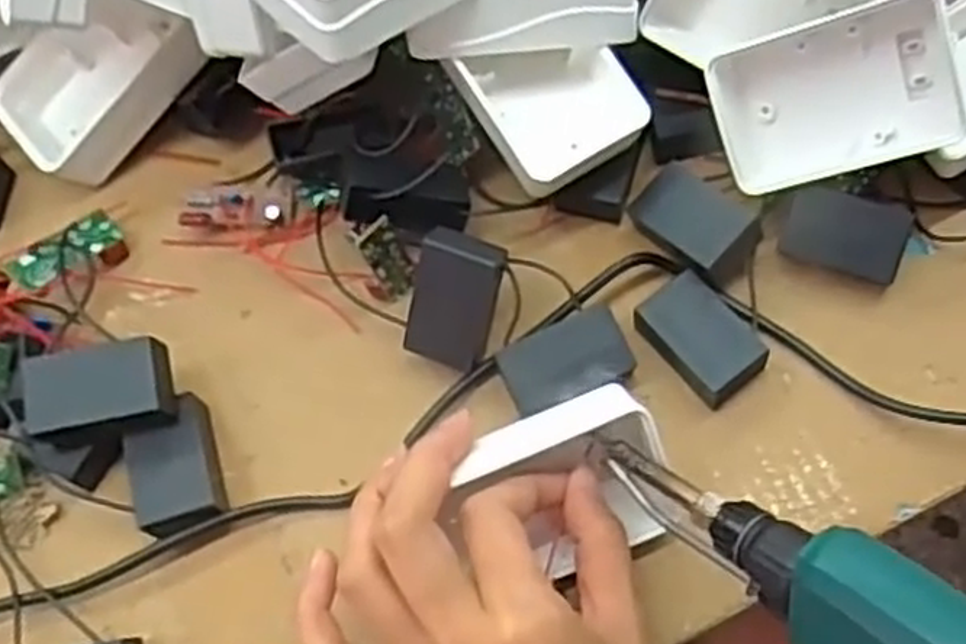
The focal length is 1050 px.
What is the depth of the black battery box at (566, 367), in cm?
40.9
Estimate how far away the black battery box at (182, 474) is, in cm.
39.8
